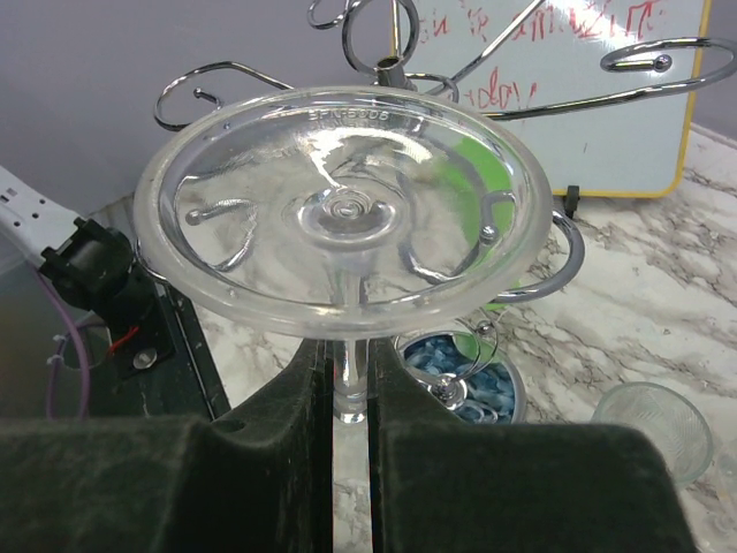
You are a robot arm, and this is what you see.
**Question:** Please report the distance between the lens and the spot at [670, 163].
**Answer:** 50.9 centimeters.

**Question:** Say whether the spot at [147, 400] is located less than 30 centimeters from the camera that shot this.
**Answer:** No.

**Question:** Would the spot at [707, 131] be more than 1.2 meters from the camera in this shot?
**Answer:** No.

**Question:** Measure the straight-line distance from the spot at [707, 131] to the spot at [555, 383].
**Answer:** 44.9 centimeters.

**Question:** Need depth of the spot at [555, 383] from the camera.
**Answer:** 43.5 centimeters.

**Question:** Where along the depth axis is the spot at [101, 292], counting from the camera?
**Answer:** 51.6 centimeters.

